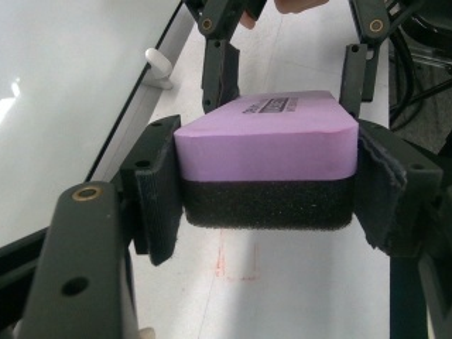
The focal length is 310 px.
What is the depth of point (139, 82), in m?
0.220
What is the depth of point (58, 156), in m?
0.170
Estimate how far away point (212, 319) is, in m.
0.175
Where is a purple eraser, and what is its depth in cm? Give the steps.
Location: (278, 137)
Edge pixels: (175, 137), (356, 135)
Apparent size = sqrt((356 - 175)^2 + (137 - 135)^2) = 181 px
Actual size ≈ 5.0 cm
Depth = focal length * actual size / apparent size = 310 * 5.0 / 181 = 8.6 cm
